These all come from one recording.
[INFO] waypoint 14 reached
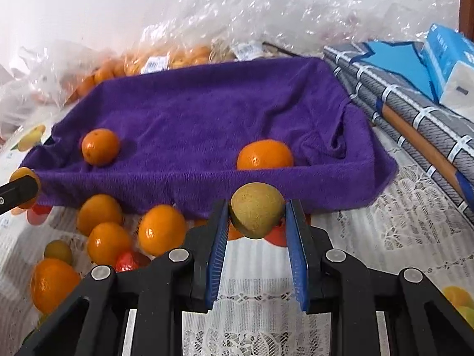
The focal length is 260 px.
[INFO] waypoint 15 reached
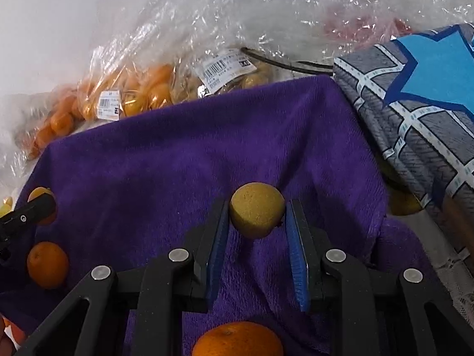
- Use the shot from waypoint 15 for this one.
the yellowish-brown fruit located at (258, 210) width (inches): 1.1
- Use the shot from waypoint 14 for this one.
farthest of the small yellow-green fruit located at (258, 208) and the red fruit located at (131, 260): red fruit
